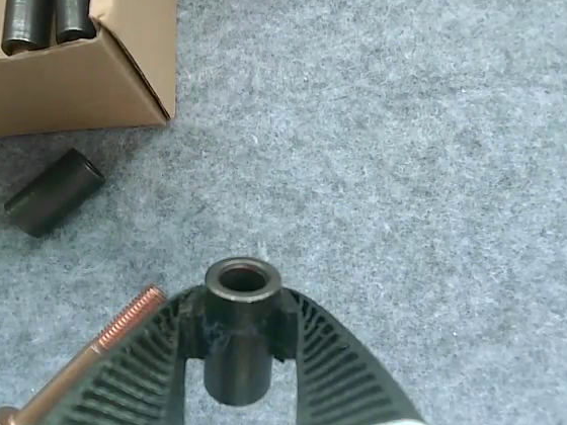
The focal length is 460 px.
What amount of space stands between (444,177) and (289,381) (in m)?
0.095

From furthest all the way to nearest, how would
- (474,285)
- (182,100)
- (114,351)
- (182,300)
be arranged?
(182,100)
(474,285)
(182,300)
(114,351)

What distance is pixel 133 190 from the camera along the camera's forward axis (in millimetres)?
182

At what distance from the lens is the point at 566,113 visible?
0.179m

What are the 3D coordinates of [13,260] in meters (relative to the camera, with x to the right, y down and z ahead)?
(-0.104, 0.019, 0.178)

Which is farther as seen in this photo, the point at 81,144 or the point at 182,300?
the point at 81,144

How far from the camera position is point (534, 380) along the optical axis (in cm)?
15.7

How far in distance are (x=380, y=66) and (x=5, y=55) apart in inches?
6.39

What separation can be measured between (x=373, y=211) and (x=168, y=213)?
0.257 feet

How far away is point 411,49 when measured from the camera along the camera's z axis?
19.0 centimetres

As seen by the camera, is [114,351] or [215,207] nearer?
[114,351]

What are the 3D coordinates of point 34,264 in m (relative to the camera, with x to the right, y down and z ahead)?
(-0.095, 0.020, 0.177)

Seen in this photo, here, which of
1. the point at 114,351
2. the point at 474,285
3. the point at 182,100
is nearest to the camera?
the point at 114,351

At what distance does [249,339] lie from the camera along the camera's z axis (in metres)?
0.109

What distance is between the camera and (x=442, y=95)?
18.4 cm

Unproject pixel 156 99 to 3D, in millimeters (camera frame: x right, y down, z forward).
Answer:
(-48, -42, 174)

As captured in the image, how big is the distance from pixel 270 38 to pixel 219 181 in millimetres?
66

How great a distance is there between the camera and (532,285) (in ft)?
0.541

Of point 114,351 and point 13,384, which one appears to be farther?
point 13,384

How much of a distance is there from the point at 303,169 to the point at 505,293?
0.281 ft

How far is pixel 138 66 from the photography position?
148mm

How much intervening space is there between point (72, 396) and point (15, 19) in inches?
6.40

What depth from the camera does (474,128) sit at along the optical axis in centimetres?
18.0
